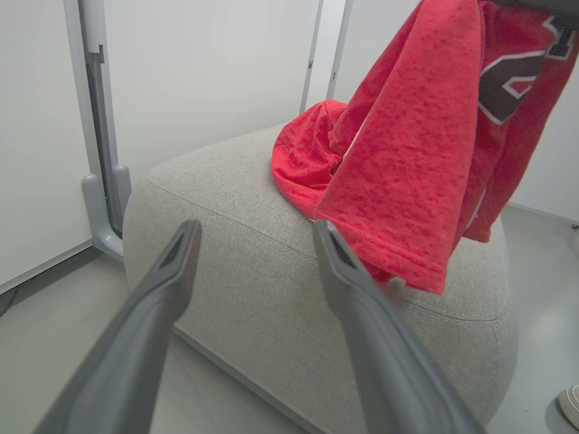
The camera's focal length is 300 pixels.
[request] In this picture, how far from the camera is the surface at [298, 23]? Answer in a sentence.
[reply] The surface at [298, 23] sits about 1.173m away.
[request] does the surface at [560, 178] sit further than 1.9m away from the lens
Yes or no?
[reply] No
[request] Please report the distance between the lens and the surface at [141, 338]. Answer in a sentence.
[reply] The camera is 0.062m from the surface at [141, 338].
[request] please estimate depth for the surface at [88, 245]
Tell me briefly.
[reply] Depth: 0.668m.
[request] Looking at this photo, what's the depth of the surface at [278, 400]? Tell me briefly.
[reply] Somewhere near 0.416m.
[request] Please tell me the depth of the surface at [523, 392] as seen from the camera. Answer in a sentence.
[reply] It's 0.595m away.
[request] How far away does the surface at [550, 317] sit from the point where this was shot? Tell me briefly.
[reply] Estimated at 0.818m.
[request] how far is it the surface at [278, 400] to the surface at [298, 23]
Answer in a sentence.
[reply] They're about 1.297m apart.
